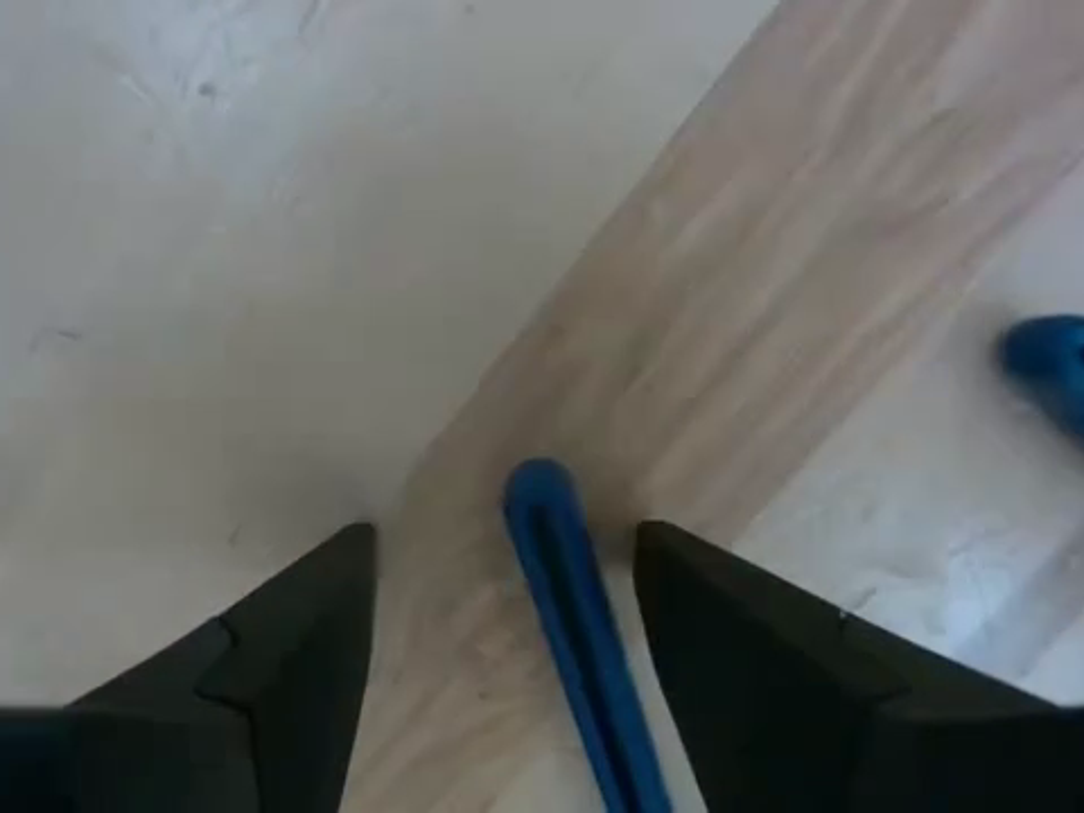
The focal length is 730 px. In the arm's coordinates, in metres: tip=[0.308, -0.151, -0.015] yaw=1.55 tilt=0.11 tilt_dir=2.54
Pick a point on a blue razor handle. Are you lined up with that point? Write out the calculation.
Blue razor handle: at (574, 622)
Spot straight below the gripper: (515, 540)
Offset right in the image ≈ 0.009 m
Offset up in the image ≈ -0.013 m
Image right, in the arm's axes = (cos(yaw), sin(yaw)) = (cos(1.55), sin(1.55)) = (0.021, 1.000)
Image up, in the arm's axes = (-sin(yaw), cos(yaw)) = (-1.000, 0.021)
Move = offset right × image right + offset up × image up = 0.009 × (0.021, 1.000) + (-0.013) × (-1.000, 0.021) = (0.013, 0.009) m
New position = tip + move = (0.308, -0.151) + (0.013, 0.009) = (0.321, -0.142) m
Length of the move = √(0.013² + 0.009²) = 0.016 m
Lined up (within 0.02 m)? 0.016 < 0.02, so yes
